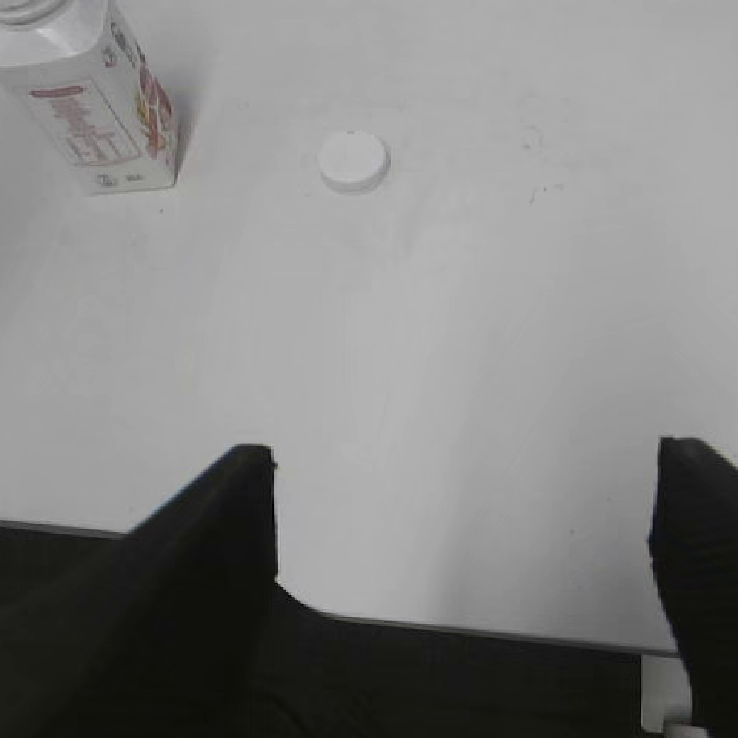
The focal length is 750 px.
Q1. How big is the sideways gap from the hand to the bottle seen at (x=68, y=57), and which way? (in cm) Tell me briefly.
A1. It's 18 centimetres left.

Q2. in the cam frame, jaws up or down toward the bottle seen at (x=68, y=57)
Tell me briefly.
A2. In the picture, up.

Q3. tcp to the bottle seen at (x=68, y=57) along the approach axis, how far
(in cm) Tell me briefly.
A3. Approximately 29 centimetres.

